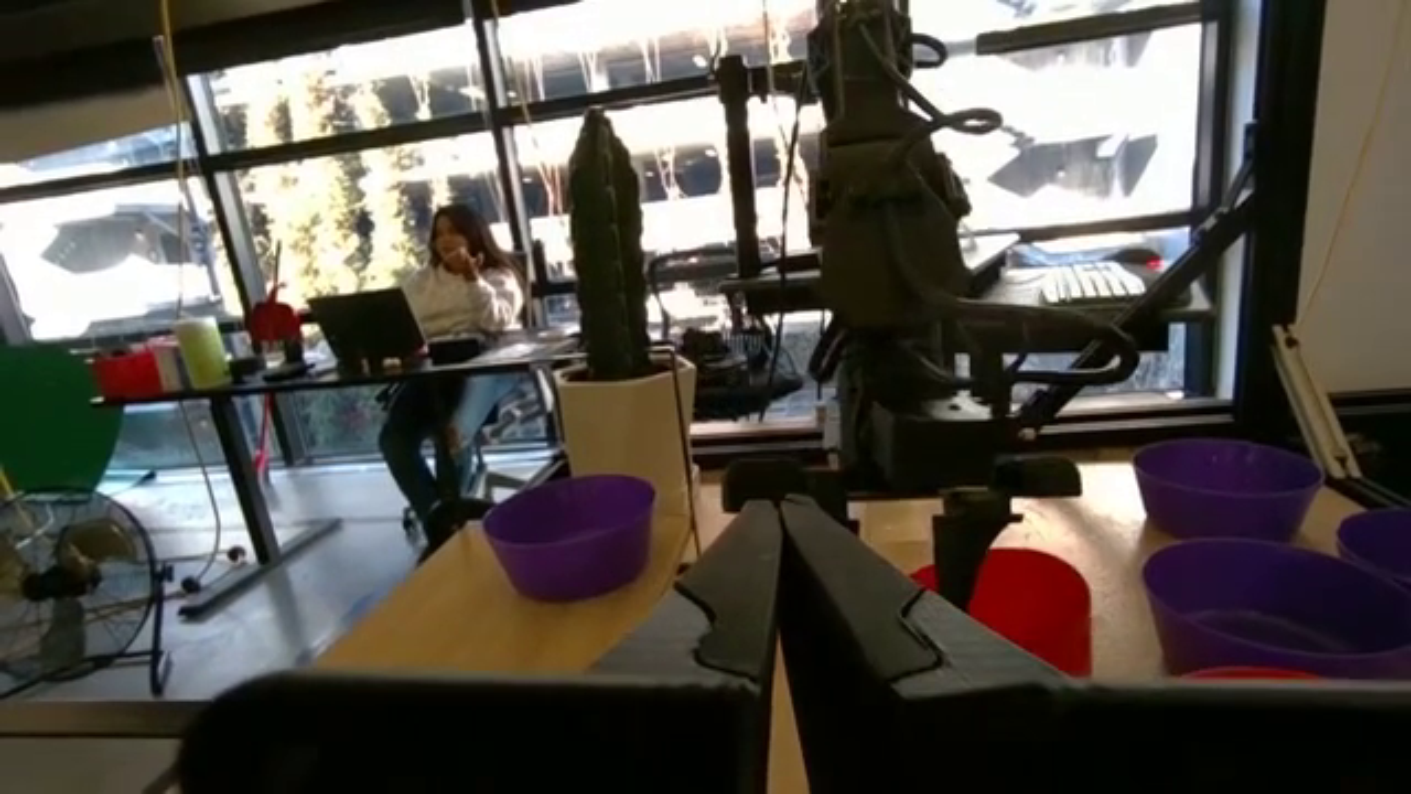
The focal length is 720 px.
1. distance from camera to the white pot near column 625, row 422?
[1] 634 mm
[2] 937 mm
[1]
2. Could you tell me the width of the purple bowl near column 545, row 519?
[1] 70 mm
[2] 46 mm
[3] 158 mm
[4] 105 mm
[4]
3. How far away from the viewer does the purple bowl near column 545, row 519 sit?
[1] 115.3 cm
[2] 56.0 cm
[2]
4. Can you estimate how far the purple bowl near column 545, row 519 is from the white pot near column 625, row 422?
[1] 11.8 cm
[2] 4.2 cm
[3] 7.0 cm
[1]
